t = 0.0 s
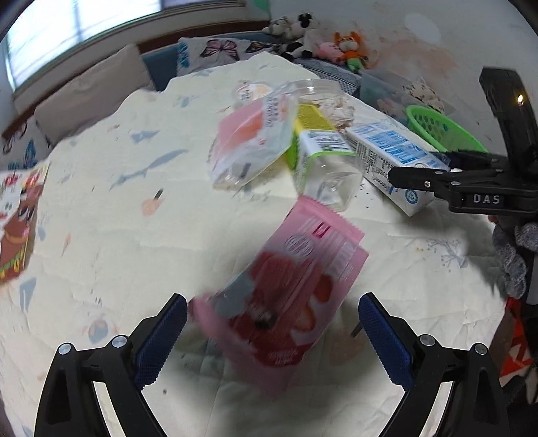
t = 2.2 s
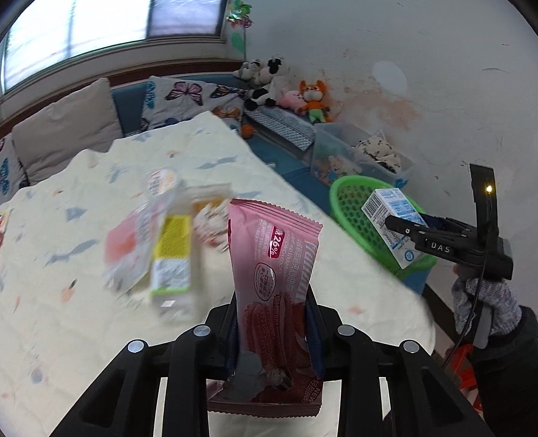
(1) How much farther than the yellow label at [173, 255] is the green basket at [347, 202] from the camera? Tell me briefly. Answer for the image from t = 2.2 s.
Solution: It's 31.6 cm farther away.
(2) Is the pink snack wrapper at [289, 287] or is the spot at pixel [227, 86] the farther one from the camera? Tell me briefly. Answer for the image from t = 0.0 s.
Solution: The spot at pixel [227, 86] sits farther back.
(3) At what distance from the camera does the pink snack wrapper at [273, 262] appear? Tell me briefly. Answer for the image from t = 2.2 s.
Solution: About 8.9 cm from the camera.
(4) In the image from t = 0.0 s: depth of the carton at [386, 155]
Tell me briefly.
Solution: About 17.9 cm.
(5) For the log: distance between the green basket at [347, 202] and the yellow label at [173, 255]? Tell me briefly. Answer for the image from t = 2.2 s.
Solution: Looks like 43.1 cm.
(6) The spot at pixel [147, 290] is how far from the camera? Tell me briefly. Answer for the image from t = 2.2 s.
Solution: 21.8 cm.
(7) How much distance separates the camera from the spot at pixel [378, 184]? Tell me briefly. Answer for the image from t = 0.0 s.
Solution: 20.4 cm, roughly.
